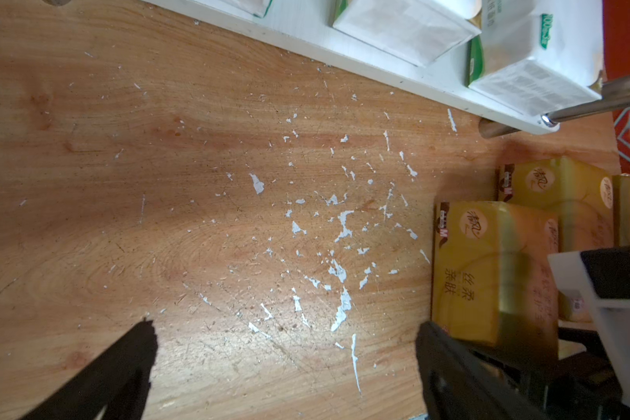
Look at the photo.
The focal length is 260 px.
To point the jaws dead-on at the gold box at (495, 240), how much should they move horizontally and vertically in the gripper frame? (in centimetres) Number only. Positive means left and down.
(-19.5, 6.2)
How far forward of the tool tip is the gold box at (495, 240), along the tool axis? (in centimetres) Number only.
12.9
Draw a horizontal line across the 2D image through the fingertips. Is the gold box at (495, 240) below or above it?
above
